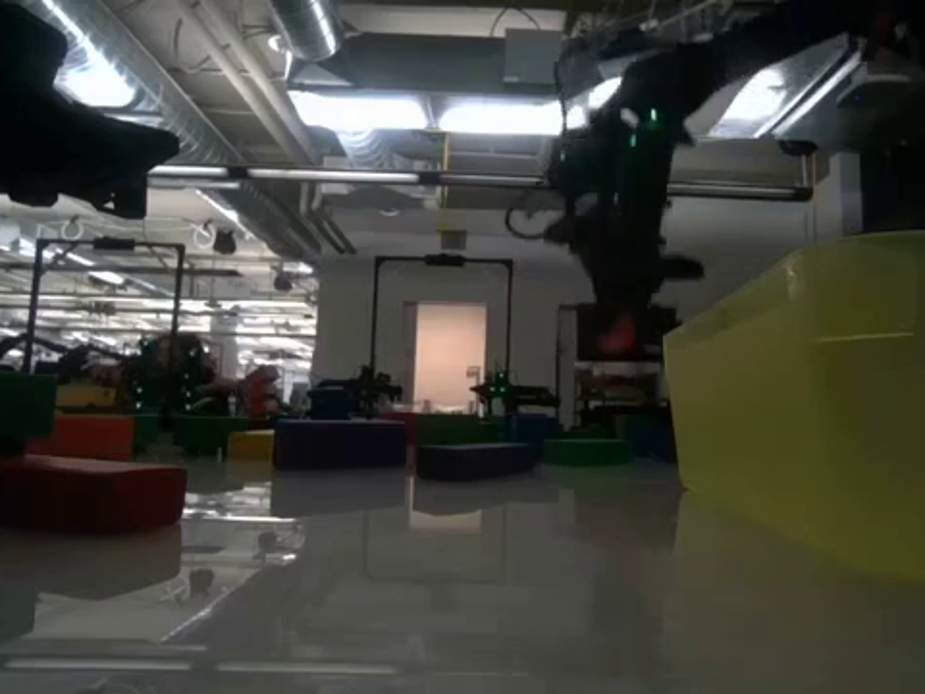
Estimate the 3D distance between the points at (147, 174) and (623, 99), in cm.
43.7
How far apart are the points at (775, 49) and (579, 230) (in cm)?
24.4
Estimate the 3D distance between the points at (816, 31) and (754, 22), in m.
0.053
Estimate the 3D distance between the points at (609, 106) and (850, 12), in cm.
21.6
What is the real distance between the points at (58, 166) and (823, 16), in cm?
58.4
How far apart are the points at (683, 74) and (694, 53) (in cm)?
2.4
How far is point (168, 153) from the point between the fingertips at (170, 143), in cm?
0.7
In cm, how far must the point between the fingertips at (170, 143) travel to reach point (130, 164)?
2.6
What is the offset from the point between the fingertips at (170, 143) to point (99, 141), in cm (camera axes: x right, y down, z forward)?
-3.5, 0.3, -1.1
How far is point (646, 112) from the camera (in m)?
0.649
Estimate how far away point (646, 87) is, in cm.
61.7
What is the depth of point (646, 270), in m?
0.642
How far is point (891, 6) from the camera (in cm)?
48.4
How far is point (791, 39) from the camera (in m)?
0.563
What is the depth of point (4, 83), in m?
0.369
